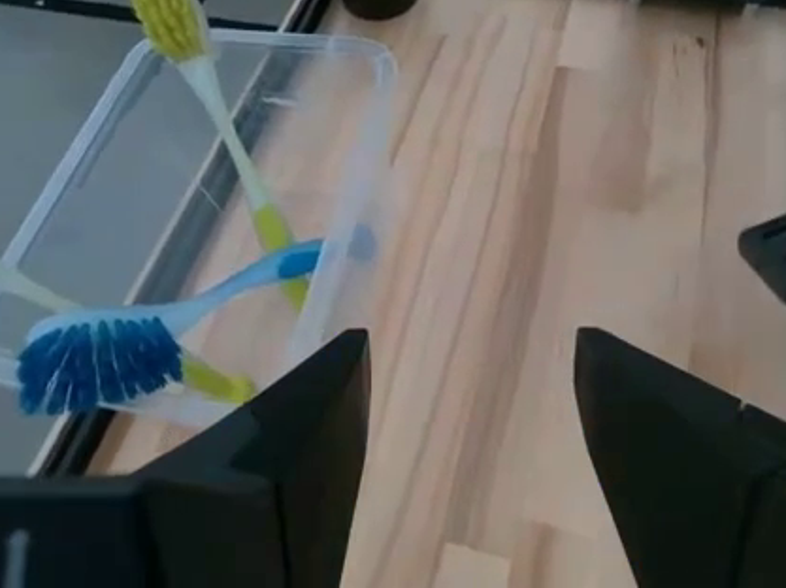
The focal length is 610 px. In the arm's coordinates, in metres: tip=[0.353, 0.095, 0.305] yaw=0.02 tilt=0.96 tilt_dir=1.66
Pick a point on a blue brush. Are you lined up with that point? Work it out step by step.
Blue brush: pixel (98, 359)
Spot straight below the gripper: (493, 583)
Offset right in the picture ≈ -0.169 m
Offset up in the picture ≈ 0.070 m
Picture right, in the arm's axes = (cos(yaw), sin(yaw)) = (cos(0.02), sin(0.02)) = (1.000, 0.020)
Picture up, in the arm's axes = (-sin(yaw), cos(yaw)) = (-0.020, 1.000)
Move = offset right · picture right + offset up · picture up = -0.169 · (1.000, 0.020) + 0.070 · (-0.020, 1.000) = (-0.170, 0.067) m
Goal = tip + move = (0.353, 0.095) + (-0.170, 0.067) = (0.183, 0.162) m
Length of the move = √((-0.170)² + 0.067²) = 0.183 m
Lined up (within 0.02 m)? 0.183 ≥ 0.02, so no
